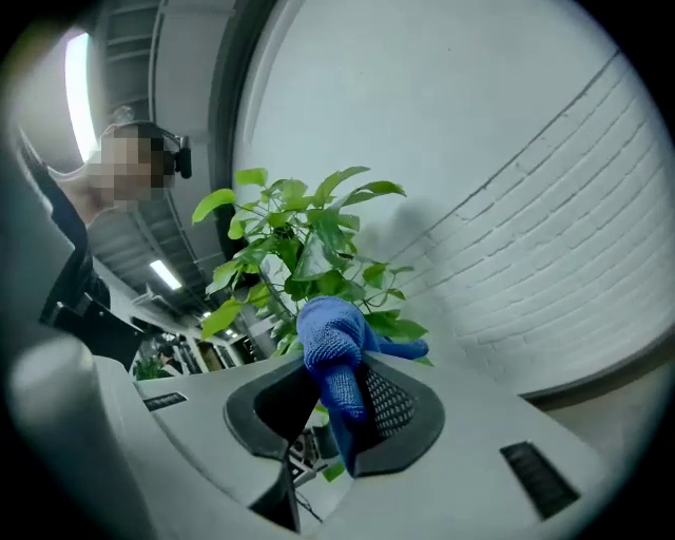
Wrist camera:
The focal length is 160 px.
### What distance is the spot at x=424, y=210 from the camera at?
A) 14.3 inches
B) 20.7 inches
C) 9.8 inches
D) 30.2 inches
B

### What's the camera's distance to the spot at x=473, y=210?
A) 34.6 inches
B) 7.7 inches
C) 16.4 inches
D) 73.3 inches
C

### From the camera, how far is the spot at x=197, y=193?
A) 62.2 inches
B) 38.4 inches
A

